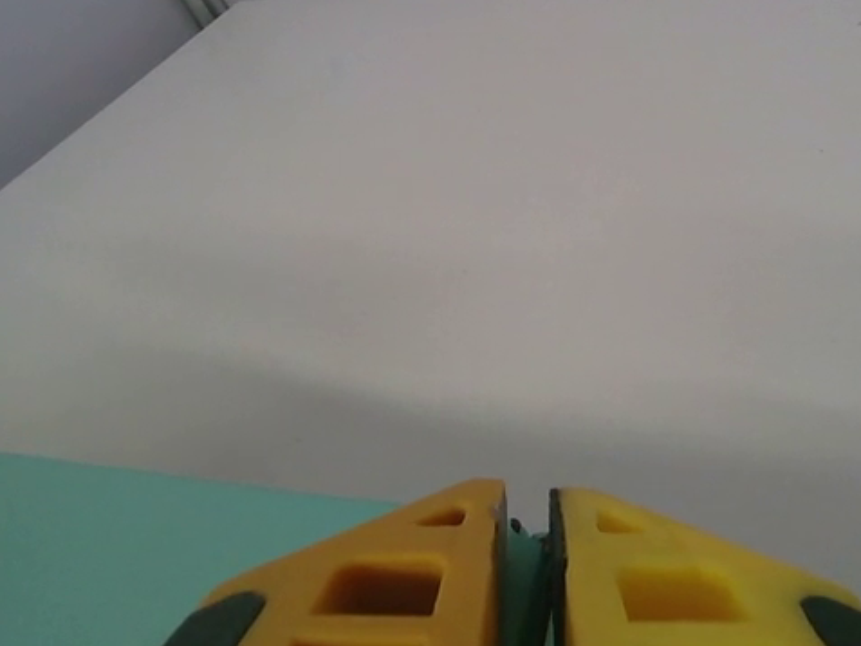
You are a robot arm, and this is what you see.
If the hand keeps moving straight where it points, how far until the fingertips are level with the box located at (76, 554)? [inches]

0.8 in.

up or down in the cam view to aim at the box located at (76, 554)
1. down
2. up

1.

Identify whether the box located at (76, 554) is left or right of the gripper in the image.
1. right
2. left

2.

